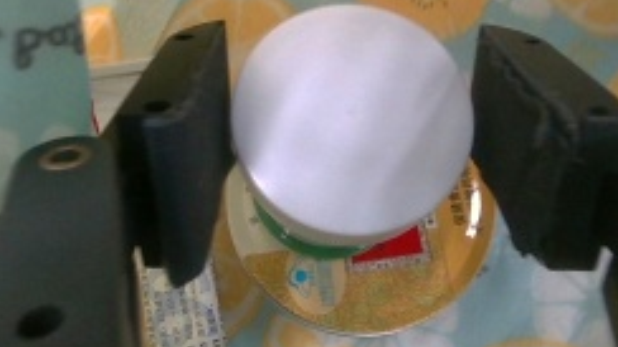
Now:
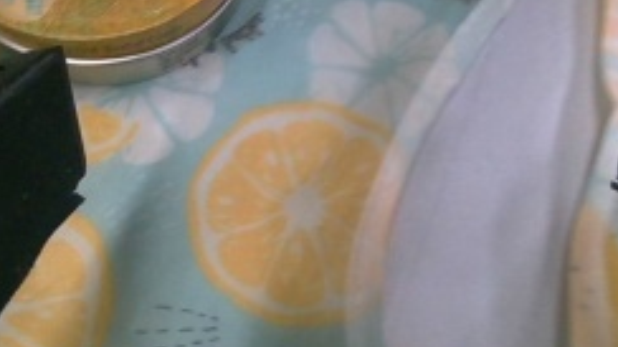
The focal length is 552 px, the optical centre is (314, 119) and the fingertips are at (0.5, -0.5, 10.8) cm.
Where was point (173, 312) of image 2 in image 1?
out of view
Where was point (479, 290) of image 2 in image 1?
out of view
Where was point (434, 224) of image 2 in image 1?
out of view
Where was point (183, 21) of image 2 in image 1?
[447, 299]
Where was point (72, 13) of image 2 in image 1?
[360, 304]
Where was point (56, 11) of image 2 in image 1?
[346, 302]
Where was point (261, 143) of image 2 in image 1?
out of view
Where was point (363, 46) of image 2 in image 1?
[580, 281]
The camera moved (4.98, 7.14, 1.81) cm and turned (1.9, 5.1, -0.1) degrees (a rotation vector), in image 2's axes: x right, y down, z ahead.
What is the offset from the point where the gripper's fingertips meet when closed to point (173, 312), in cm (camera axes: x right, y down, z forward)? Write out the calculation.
In image 1: out of view, so can't triangulate
Estimated depth ≈ 11.7 cm
Right of the camera = (x - centre x) * depth / focal length = (173 - 314) * 11.7 / 552 = -3.0 cm
Down from the camera = (y - centre y) * depth / focal length = (312 - 119) * 11.7 / 552 = 4.1 cm
From the fingertips = (right, down, depth) - fingertips = (-3.0, 4.1, 11.7) - (0.5, -0.5, 10.8) = (-3.5, 4.6, 0.9) cm
Between the fingers? no
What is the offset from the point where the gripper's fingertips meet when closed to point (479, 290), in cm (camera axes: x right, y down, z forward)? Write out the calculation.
In image 1: out of view, so can't triangulate
Estimated depth ≈ 12.7 cm
Right of the camera = (x - centre x) * depth / focal length = (479 - 314) * 12.7 / 552 = 3.8 cm
Down from the camera = (y - centre y) * depth / focal length = (290 - 119) * 12.7 / 552 = 3.9 cm
From the fingertips = (right, down, depth) - fingertips = (3.8, 3.9, 12.7) - (0.5, -0.5, 10.8) = (3.3, 4.4, 1.9) cm
Between the fingers? no
